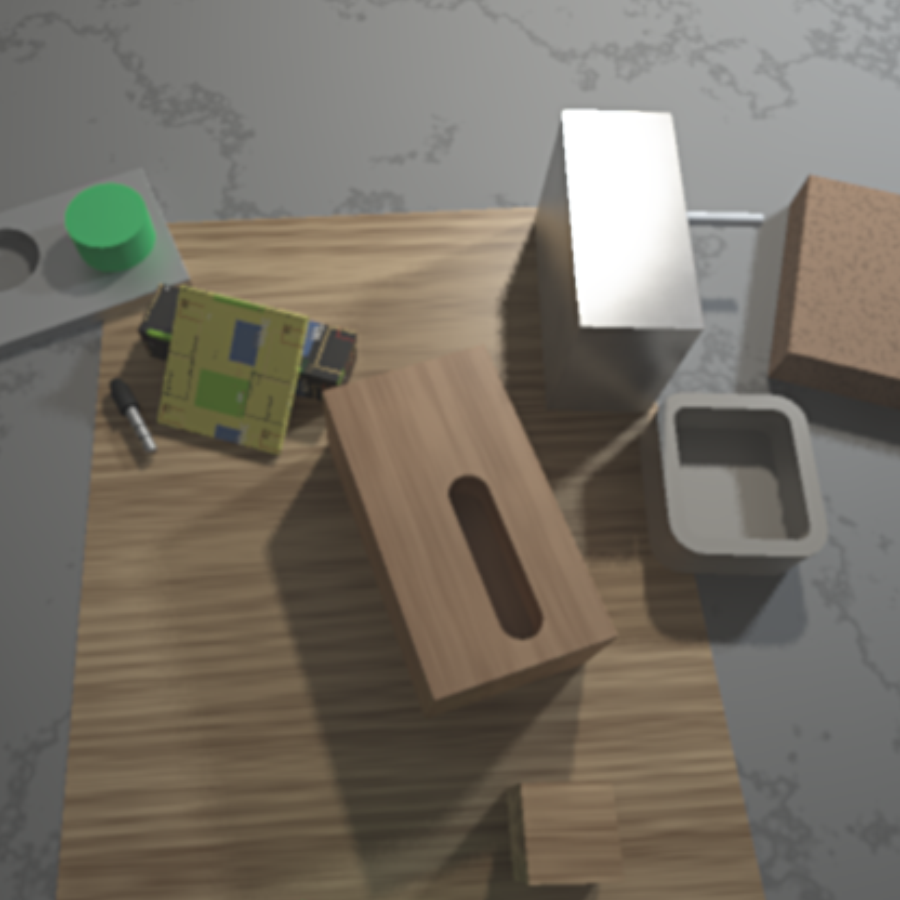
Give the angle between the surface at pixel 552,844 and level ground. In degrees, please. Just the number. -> 0
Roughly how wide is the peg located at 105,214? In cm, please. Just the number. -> 4.6
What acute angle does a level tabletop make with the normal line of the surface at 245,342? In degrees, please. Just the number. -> 54
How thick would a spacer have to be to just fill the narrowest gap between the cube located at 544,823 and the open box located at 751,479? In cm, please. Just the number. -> 11.7
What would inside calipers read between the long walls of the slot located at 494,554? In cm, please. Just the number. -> 2.0
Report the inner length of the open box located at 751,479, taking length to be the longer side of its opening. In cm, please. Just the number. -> 7.1
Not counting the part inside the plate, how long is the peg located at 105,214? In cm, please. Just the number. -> 2.2
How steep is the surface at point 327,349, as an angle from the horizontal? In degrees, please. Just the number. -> 0
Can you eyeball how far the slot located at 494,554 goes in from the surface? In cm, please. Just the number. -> 2.3
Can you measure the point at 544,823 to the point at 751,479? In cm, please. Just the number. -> 21.4
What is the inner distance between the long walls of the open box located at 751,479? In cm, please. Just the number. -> 6.0
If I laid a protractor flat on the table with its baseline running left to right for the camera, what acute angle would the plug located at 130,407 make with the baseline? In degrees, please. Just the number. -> 58
